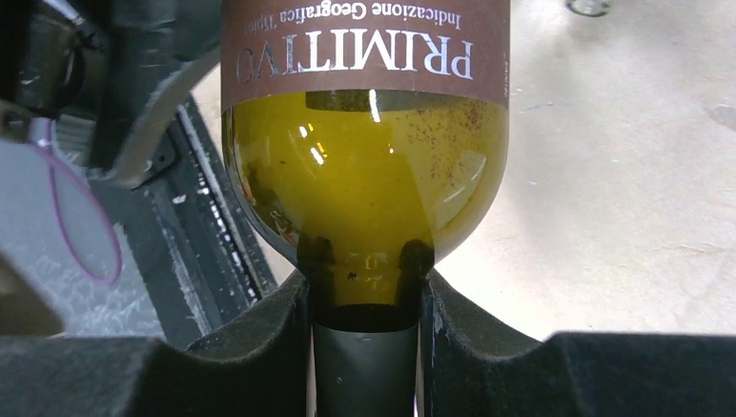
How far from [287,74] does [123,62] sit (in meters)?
0.087

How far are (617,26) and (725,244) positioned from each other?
0.568 feet

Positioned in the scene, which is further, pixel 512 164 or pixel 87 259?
pixel 87 259

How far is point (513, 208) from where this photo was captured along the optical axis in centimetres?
32.4

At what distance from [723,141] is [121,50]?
0.359 metres

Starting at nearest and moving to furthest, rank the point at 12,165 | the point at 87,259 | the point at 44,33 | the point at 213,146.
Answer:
the point at 44,33 → the point at 213,146 → the point at 87,259 → the point at 12,165

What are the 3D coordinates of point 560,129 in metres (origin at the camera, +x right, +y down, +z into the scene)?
(0.146, -0.060, 0.315)

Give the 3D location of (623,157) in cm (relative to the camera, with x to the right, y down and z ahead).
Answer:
(18.8, -3.7, 30.1)

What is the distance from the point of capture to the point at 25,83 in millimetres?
123

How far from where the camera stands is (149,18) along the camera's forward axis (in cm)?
13.9

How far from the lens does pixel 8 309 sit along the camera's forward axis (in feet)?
0.345

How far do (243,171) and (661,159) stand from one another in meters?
0.313

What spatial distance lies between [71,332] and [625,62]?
0.585 meters

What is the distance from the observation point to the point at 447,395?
67mm

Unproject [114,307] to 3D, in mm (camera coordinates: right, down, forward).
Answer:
(-267, 105, 433)

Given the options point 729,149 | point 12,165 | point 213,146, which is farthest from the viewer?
point 12,165

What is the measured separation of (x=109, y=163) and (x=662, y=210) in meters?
0.336

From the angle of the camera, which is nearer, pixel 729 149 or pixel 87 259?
pixel 729 149

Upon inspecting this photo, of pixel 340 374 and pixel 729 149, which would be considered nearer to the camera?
pixel 340 374

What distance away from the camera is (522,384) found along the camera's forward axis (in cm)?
4.3

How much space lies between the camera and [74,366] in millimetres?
33

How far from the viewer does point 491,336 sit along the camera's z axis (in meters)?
0.076

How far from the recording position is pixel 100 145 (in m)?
0.136
